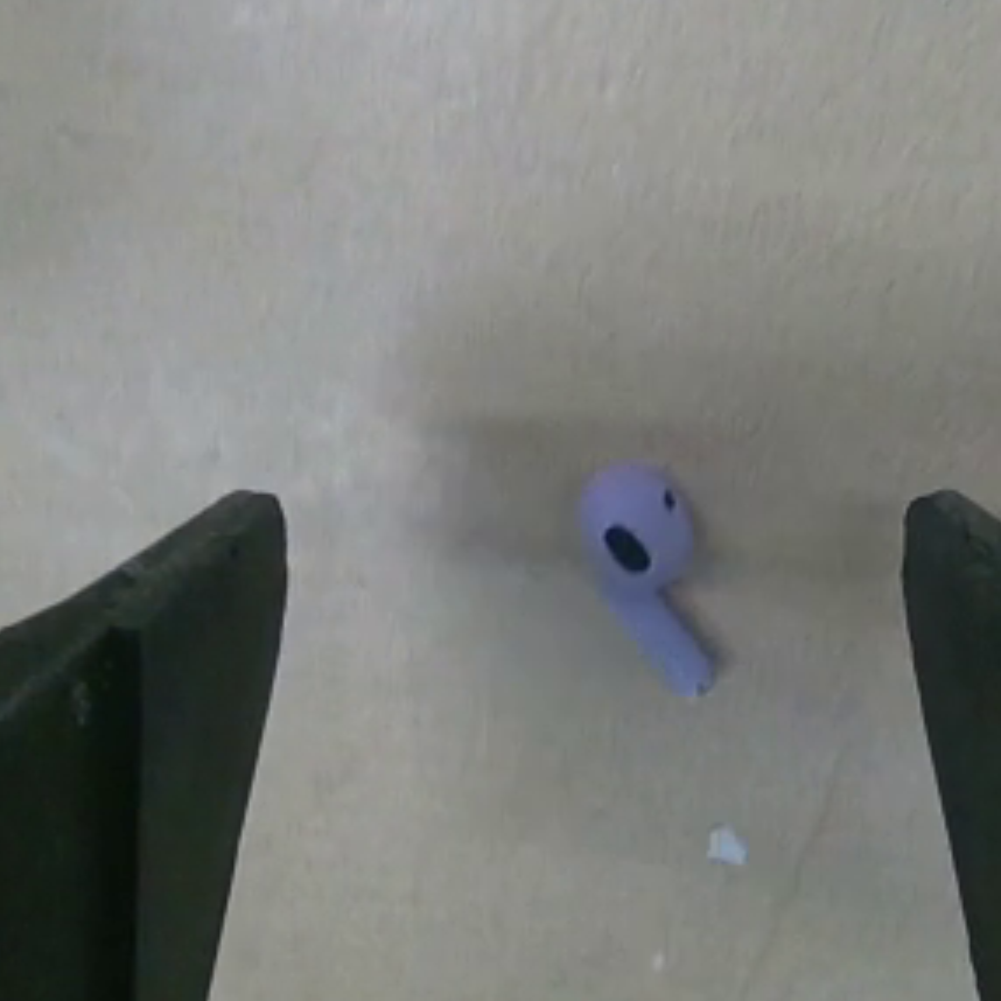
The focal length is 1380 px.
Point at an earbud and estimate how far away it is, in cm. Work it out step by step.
Pixel: (638, 533)
Edges: (617, 468), (692, 694)
Size in pixels = √((692 − 617)² + (694 − 468)²) = 238 px
Actual size ≈ 3.1 cm
Depth = focal length × actual size / size in pixels = 1380 × 3.1 / 238 = 18.0 cm
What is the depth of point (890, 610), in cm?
17.1
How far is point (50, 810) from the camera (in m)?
0.09
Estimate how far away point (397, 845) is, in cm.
19.2
